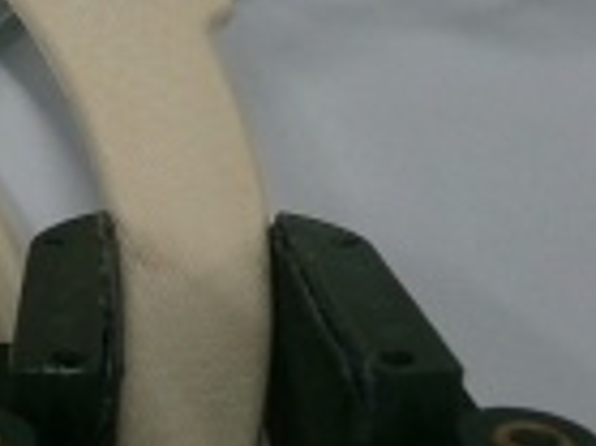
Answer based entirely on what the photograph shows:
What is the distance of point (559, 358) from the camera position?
0.397 feet

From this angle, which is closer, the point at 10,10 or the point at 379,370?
the point at 379,370

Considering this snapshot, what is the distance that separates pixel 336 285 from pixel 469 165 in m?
0.050

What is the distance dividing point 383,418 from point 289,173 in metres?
0.056

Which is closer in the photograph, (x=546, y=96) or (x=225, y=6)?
(x=225, y=6)

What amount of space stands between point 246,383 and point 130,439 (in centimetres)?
1.3

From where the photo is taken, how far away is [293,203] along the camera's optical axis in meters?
0.114

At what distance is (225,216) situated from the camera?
0.324 feet

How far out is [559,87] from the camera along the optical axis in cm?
13.7

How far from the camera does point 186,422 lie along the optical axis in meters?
0.091

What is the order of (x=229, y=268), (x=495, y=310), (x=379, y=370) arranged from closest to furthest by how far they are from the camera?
(x=379, y=370) → (x=229, y=268) → (x=495, y=310)

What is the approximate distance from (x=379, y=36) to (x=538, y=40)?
0.072 feet

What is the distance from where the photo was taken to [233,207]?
3.90 inches

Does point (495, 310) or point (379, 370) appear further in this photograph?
point (495, 310)

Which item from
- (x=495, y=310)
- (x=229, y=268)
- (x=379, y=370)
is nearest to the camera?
(x=379, y=370)

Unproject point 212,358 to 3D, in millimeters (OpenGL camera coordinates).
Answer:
(-9, -14, -93)

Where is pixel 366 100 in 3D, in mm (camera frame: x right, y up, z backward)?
(9, 17, -132)

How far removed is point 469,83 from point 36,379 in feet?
0.276

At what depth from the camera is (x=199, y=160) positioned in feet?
0.329

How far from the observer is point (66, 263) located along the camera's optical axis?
0.283 feet

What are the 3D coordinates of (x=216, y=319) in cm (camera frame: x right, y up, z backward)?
(-0.8, -1.0, -9.5)

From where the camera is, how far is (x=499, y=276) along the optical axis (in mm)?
124
